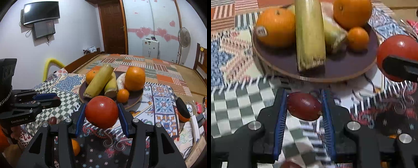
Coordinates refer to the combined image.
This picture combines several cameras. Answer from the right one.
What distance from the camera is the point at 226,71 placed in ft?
0.704

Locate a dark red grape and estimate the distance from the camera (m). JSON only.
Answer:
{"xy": [305, 106], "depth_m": 0.117}

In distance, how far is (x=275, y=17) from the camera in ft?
0.682

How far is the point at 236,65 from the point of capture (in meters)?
0.224

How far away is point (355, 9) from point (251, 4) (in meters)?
0.621

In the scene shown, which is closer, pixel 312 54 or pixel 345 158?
pixel 345 158

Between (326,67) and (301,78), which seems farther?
(326,67)

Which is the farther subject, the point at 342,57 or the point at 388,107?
the point at 342,57

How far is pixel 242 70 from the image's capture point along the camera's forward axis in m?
0.219

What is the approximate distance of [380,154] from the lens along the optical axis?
6.7cm

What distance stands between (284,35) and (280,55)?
0.030 metres

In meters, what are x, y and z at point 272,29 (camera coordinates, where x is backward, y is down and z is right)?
(-0.204, -0.068, -0.054)

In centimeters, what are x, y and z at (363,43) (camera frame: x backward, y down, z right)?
(-23.2, -5.6, 7.0)

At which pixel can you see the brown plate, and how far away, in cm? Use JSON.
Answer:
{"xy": [341, 67], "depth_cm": 22.6}

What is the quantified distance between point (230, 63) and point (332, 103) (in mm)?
182

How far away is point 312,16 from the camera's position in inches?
7.79

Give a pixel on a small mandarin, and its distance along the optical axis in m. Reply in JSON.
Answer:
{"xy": [358, 38], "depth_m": 0.229}

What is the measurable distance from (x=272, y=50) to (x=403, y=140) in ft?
0.653

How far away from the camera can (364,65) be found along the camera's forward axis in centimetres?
21.9

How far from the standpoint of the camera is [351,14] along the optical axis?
241mm
